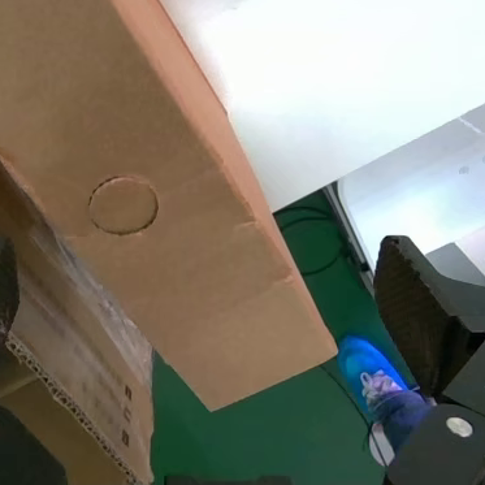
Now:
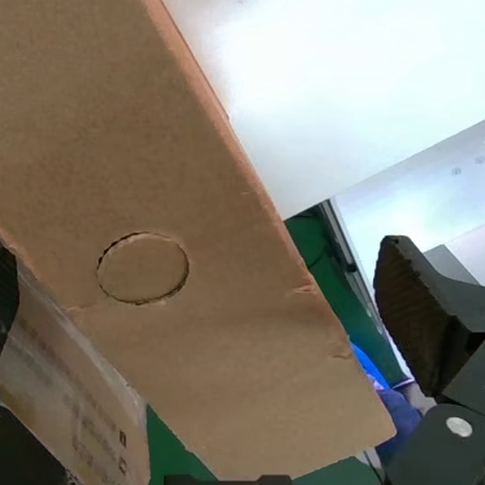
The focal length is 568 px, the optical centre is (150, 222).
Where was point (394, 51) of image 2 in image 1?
[377, 51]
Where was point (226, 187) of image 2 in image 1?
[182, 141]
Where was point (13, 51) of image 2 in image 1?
[24, 40]
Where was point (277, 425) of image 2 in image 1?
[238, 343]
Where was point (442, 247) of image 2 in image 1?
[452, 245]
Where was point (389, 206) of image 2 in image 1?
[398, 204]
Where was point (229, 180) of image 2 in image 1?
[184, 135]
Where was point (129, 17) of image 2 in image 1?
[103, 15]
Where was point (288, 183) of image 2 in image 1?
[283, 174]
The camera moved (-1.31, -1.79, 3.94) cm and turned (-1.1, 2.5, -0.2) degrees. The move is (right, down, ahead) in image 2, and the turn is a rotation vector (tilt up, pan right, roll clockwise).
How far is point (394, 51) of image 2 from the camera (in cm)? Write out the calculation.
Same point in image 1: (377, 51)
Lens distortion: small
Corrected for the turn = (377, 51) rotated by (1.1, -2.5, 0.2) degrees = (351, 43)
Parallax in x = 351 − 394 = -43 px
Pixels from centre = 351 − 150 = 201 px
Depth = (focal length × move right − pixels from centre × move ahead) / parallax = (568 × (-1.31) − 201 × 3.94) / (-43) = (-744.08 − 791.94) / (-43) = -1536.02 / (-43) = 35.7 cm
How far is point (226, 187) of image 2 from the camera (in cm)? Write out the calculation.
Same point in image 1: (182, 141)
Lens distortion: small
Corrected for the turn = (182, 141) rotated by (1.1, -2.5, 0.2) degrees = (158, 130)
Parallax in x = 158 − 226 = -68 px
Pixels from centre = 158 − 150 = 8 px
Depth = (focal length × move right − pixels from centre × move ahead) / parallax = (568 × (-1.31) − 8 × 3.94) / (-68) = (-744.08 − 31.52) / (-68) = -775.6 / (-68) = 11.4 cm
